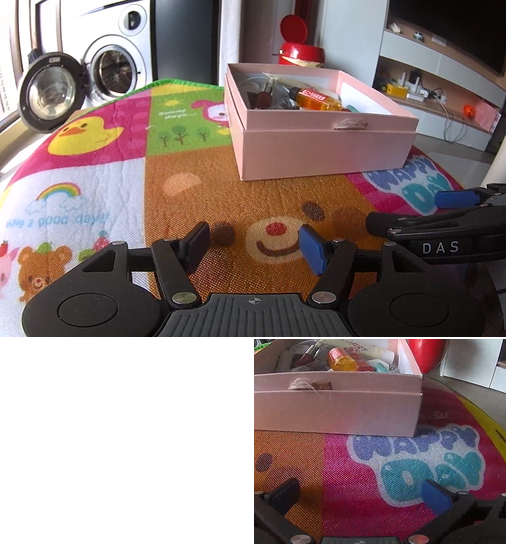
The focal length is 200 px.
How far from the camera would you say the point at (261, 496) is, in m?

about 0.084 metres

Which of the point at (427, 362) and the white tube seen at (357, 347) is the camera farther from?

the point at (427, 362)

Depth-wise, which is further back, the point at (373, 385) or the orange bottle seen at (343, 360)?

the orange bottle seen at (343, 360)

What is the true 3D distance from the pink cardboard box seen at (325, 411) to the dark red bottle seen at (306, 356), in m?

about 0.144 metres

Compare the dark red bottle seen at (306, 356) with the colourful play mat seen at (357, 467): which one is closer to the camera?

the colourful play mat

